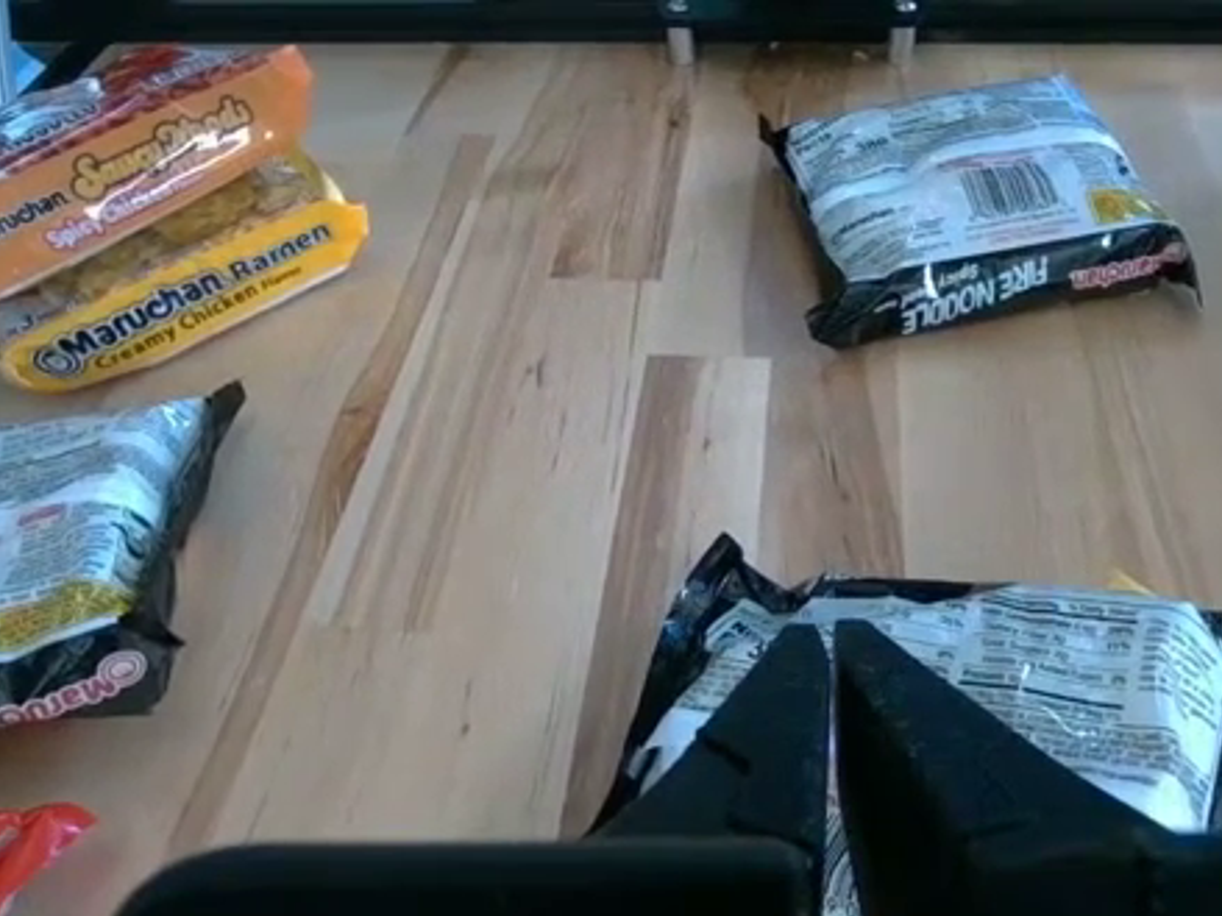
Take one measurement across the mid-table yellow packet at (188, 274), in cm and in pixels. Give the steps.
True span ≈ 12.5 cm
Edges: (1, 368), (342, 198)
Span in the image = √((342 - 1)² + (368 - 198)²) = 381 px
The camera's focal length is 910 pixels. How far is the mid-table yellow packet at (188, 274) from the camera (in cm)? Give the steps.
Distance = focal length × true span / span in the image = 910 × 12.5 / 381 = 29.9 cm
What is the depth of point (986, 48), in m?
0.442
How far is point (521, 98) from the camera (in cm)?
43.1
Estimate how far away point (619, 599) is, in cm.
26.6
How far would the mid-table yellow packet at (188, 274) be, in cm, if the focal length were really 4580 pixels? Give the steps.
Distance = focal length × true span / span in the image = 4580 × 12.5 / 381 = 150.3 cm
